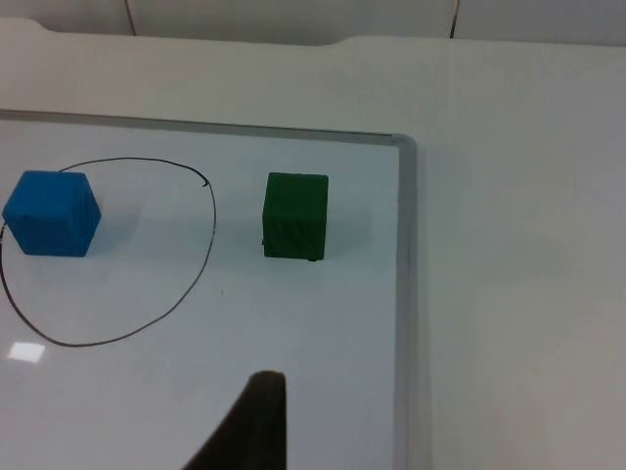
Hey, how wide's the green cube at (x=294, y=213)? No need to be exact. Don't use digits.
five centimetres

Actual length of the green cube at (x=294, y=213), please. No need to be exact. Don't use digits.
seven centimetres

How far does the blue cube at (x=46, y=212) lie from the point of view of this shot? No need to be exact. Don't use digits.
forty-five centimetres

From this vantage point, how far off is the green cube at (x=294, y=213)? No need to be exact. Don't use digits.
forty-five centimetres

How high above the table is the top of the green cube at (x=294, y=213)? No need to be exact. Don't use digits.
six centimetres

